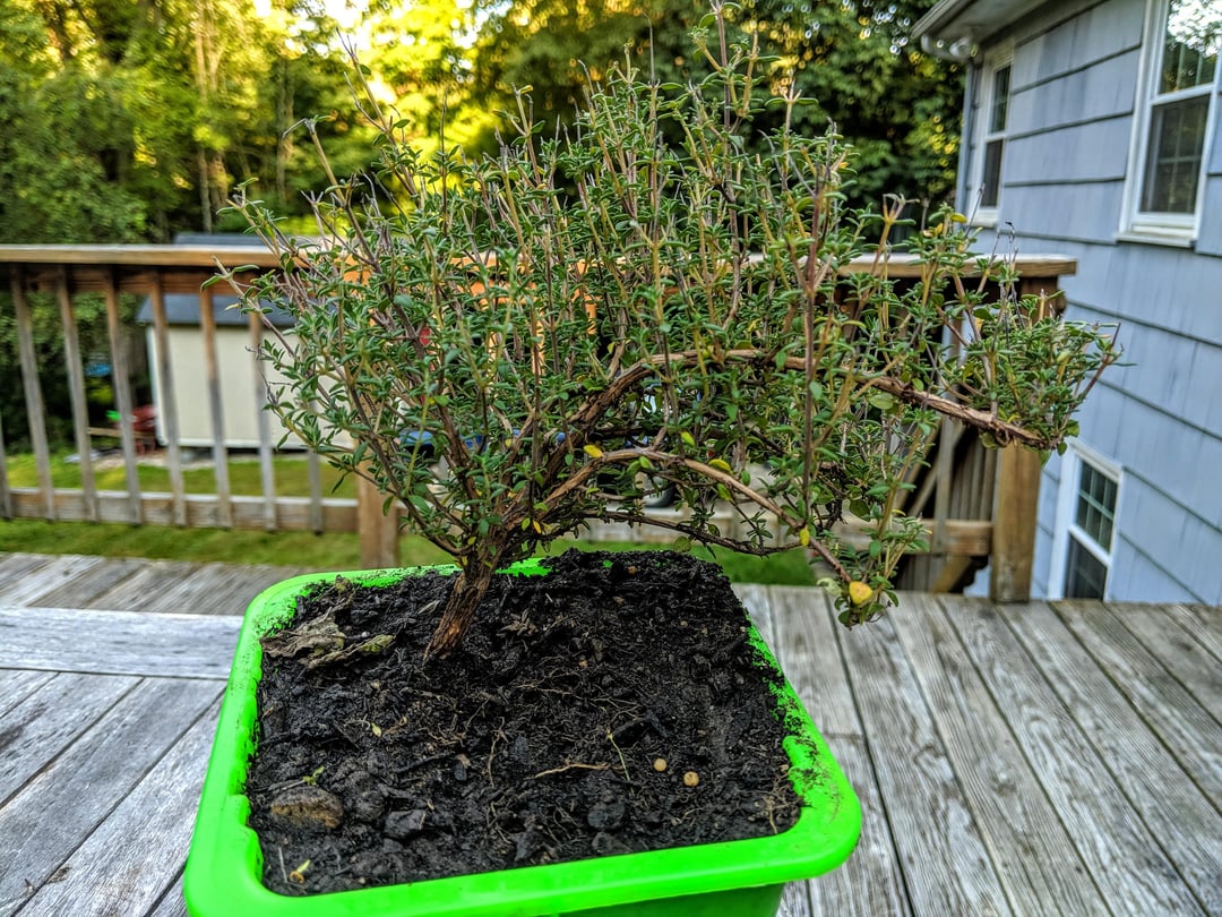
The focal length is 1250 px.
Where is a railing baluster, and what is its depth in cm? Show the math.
Pixel: (122, 401)
Endpoints: (108, 272), (137, 523)
Size in pixels = √((137 - 108)² + (523 - 272)²) = 253 px
Actual size ≈ 86.7 cm
Depth = focal length × actual size / size in pixels = 1250 × 86.7 / 253 = 428.4 cm
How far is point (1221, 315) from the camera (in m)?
4.521
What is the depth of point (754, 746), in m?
1.962
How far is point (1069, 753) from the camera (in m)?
3.196
